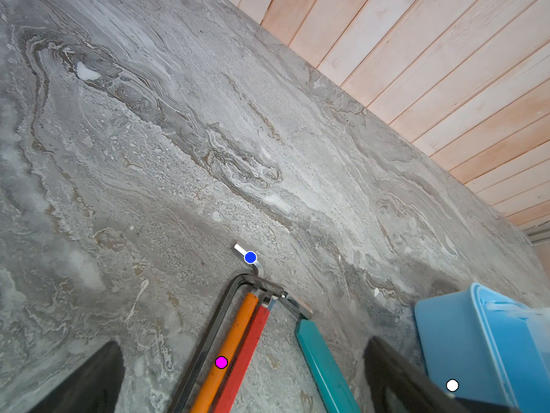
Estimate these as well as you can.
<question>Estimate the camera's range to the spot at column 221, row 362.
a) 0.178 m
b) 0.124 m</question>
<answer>a</answer>
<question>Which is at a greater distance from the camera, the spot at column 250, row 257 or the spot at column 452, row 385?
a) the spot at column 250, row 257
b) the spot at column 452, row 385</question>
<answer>b</answer>
